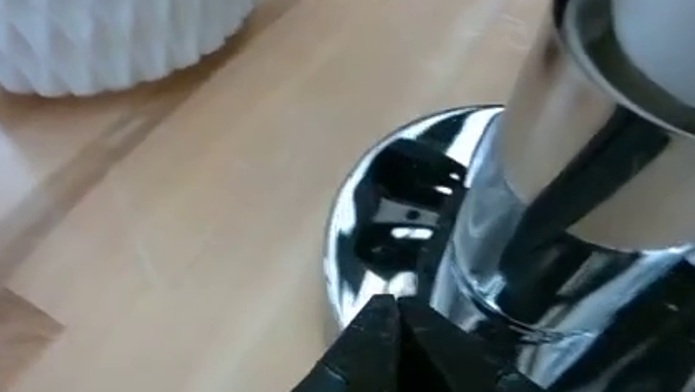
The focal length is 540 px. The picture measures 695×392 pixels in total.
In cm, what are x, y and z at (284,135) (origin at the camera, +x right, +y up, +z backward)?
(-2.0, 1.9, -17.0)

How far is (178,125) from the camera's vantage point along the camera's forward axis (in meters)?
0.172

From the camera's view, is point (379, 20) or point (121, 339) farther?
point (379, 20)

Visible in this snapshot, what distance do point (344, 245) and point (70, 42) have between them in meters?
0.106

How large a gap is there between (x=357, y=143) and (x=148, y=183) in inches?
2.52

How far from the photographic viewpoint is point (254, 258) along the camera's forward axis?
0.462 ft

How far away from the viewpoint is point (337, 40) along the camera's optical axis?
20.0cm

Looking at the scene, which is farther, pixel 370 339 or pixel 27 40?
pixel 27 40

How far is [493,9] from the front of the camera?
0.700 ft

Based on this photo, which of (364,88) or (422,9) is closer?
(364,88)

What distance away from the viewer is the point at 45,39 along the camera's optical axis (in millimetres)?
161

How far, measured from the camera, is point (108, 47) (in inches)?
6.53

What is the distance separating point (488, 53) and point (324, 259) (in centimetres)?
10.5

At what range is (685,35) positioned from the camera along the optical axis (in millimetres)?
72

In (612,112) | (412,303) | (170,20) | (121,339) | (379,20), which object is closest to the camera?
(612,112)

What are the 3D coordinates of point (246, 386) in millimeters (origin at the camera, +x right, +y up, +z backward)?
(-23, -43, -119)

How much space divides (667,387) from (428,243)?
6.0cm

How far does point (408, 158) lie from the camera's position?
14.9 centimetres

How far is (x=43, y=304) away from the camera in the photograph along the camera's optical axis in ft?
0.432

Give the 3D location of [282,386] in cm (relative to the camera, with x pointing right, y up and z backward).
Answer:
(-1.5, -4.3, -12.0)

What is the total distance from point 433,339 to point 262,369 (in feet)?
0.179

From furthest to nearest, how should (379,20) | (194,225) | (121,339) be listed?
1. (379,20)
2. (194,225)
3. (121,339)

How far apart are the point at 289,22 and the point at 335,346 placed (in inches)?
6.21
